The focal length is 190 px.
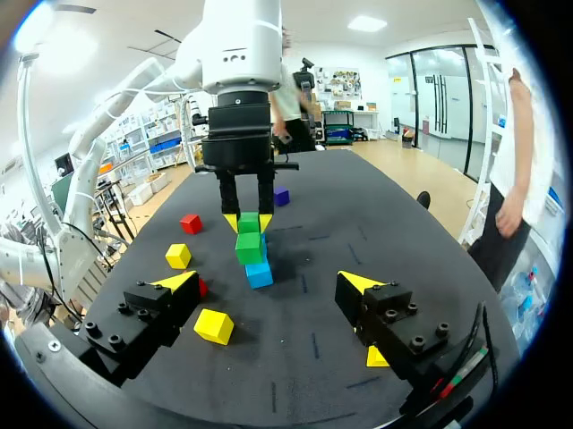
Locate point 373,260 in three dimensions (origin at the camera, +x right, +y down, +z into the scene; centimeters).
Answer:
(14.7, 7.8, 24.3)

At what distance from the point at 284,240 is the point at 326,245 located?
2.78 inches

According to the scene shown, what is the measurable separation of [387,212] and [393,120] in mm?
5302

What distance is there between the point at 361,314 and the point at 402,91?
213.60 inches

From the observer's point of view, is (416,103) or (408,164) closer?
(408,164)

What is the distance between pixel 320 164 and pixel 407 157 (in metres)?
3.424

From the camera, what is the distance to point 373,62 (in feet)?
10.554

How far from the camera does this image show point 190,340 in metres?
0.168

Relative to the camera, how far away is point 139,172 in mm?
3365

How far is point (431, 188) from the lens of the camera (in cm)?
186.2

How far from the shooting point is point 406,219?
0.308m

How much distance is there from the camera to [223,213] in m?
0.262

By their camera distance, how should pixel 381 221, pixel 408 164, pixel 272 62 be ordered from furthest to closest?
pixel 408 164
pixel 381 221
pixel 272 62

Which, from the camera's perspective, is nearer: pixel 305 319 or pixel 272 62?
pixel 272 62

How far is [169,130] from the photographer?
366.4 centimetres

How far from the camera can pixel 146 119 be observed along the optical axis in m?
3.418

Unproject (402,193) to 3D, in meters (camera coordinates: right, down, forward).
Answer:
(0.319, -0.035, 0.391)

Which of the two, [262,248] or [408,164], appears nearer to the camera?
[262,248]

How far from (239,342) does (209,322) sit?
0.137 feet

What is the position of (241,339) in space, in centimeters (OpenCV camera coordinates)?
(-3.6, 14.8, 17.3)

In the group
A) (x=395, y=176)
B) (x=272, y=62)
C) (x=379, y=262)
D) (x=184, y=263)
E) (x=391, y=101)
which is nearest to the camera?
(x=272, y=62)

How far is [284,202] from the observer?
41.3cm

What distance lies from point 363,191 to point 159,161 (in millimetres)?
4739
